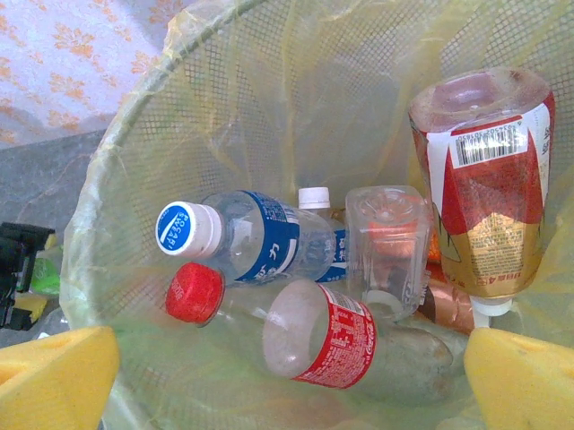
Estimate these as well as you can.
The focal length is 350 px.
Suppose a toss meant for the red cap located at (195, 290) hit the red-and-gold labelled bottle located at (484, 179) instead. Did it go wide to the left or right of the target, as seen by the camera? Right
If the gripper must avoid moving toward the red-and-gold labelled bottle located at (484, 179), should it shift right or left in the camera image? Left
